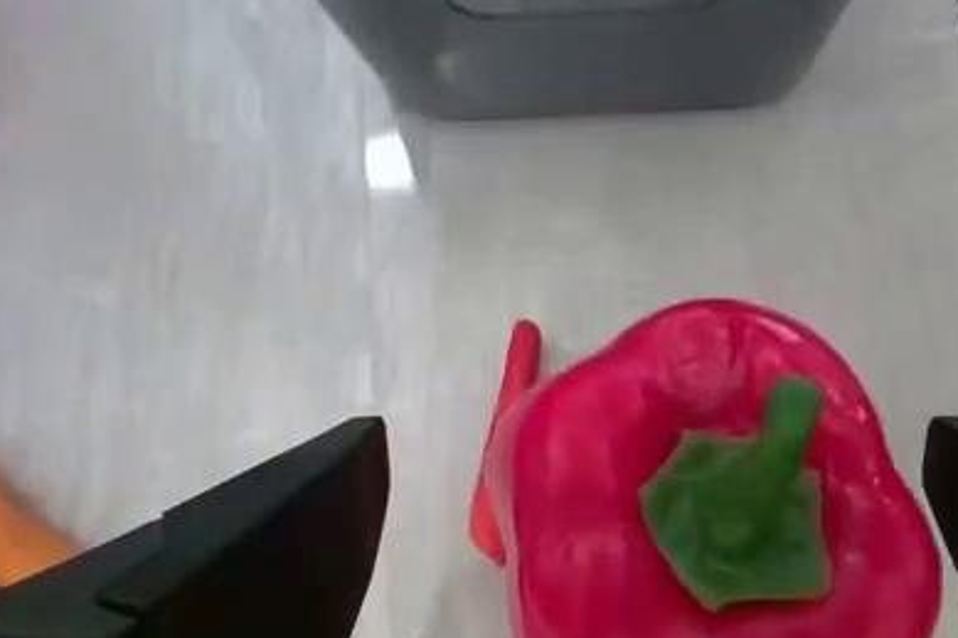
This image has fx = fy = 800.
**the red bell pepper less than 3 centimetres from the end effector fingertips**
Yes.

